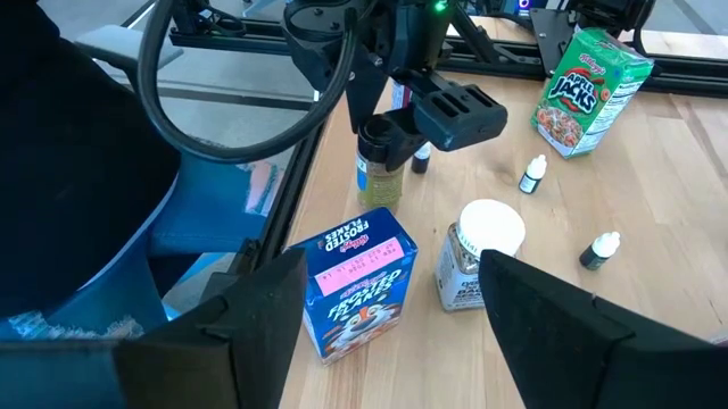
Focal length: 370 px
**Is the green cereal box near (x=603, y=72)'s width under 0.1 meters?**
Yep

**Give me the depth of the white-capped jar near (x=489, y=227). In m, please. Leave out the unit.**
0.253

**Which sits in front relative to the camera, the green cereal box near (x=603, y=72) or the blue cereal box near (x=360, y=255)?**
blue cereal box

